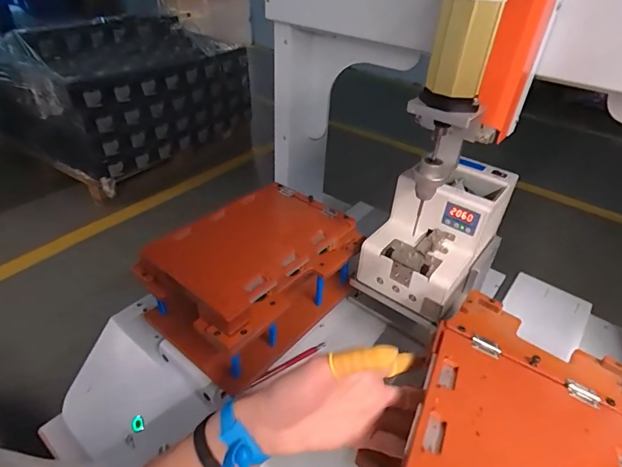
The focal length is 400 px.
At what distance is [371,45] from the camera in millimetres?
594

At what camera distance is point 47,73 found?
1766 millimetres

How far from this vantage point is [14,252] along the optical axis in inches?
70.47

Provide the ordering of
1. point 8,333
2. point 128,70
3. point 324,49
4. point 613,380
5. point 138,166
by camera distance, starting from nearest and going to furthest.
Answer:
1. point 613,380
2. point 324,49
3. point 8,333
4. point 128,70
5. point 138,166

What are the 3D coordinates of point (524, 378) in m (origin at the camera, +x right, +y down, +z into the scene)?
(0.183, 0.124, 0.341)

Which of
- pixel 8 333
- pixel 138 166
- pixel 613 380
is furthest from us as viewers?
pixel 138 166

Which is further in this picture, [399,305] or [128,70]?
[128,70]

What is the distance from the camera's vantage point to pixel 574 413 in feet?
1.058

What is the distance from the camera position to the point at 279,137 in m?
0.727

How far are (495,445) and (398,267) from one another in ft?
0.881

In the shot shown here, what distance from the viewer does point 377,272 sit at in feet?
1.799

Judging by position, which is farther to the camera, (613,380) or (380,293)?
(380,293)

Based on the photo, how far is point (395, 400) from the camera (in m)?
0.342

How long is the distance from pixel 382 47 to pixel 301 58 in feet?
0.465

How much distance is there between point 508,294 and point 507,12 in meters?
0.473

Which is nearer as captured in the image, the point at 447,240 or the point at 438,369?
the point at 438,369

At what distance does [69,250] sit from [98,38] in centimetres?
113.6

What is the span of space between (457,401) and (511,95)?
0.965 ft

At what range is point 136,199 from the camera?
83.23 inches

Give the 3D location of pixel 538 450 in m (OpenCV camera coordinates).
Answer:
(0.163, 0.156, 0.287)

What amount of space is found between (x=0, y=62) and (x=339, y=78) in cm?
210.1

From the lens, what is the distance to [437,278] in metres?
0.497

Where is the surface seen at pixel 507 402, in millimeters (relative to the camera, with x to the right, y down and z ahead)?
(155, 134, 316)
